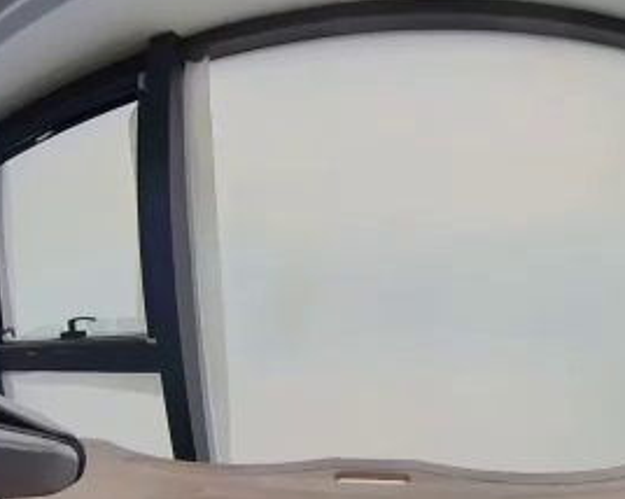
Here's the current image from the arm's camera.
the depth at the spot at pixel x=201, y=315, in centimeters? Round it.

Estimated at 95 centimeters.

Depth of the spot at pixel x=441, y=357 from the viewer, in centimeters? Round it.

Roughly 82 centimeters.

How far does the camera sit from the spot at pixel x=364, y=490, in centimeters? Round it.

It's 42 centimeters away.

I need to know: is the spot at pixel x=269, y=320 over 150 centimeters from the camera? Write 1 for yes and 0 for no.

0

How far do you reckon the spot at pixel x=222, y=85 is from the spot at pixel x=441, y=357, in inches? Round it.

approx 37 inches

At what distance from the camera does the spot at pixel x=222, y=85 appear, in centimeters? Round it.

99 centimeters, roughly.

